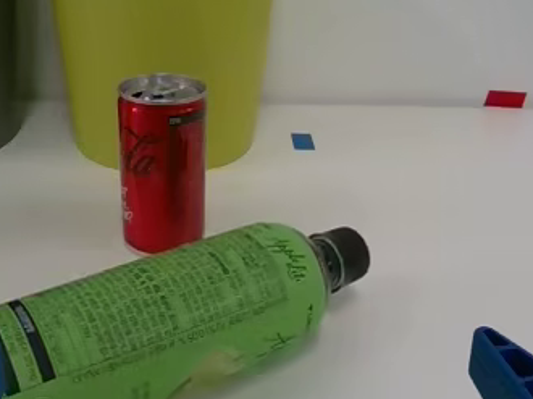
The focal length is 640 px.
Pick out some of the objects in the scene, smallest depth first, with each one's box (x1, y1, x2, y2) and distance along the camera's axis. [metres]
1. red soda can: [118, 74, 205, 254], 0.352 m
2. blue tape piece: [291, 132, 315, 150], 0.577 m
3. red tape piece: [485, 90, 527, 108], 0.692 m

